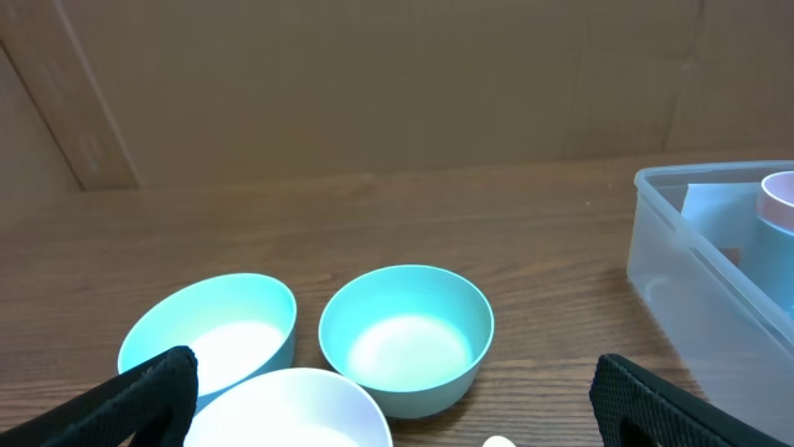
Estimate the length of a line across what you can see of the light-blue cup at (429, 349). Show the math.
Physical size ~ 11.6 cm
Opposite edges: (354, 281), (470, 386)
Apparent size = sqrt((470 - 354)**2 + (386 - 281)**2) = 156 px
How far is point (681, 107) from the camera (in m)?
0.563
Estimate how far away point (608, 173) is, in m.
0.555
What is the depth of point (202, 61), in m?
0.534
